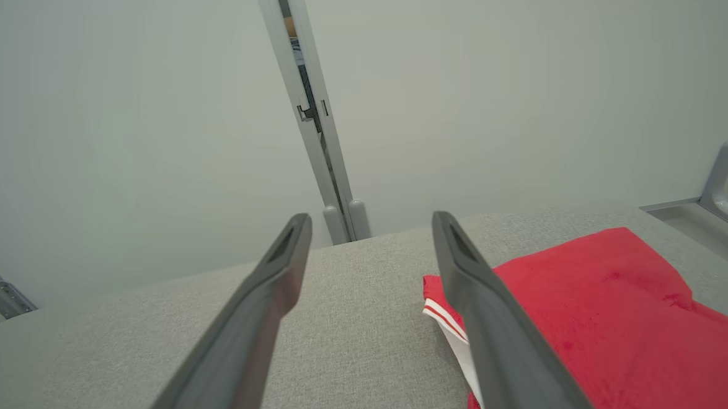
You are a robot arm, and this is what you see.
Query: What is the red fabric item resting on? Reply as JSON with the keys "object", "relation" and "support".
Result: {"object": "red fabric item", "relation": "on", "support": "grey textured surface"}
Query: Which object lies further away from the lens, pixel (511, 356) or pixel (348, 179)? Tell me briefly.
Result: Pixel (348, 179) is further.
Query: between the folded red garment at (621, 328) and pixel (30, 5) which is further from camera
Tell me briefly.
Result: Pixel (30, 5) lies farther out.
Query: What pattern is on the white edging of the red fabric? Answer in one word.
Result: Stripes
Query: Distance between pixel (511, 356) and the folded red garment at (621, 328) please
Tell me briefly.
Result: It comes to 0.208 metres.
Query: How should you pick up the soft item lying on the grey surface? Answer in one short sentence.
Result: Pinch a fold or edge of the fabric between your fingers and lift it slowly.
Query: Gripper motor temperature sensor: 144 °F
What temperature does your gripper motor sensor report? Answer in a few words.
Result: 144 °F
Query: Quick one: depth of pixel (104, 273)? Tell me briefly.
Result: It's 0.841 metres away.
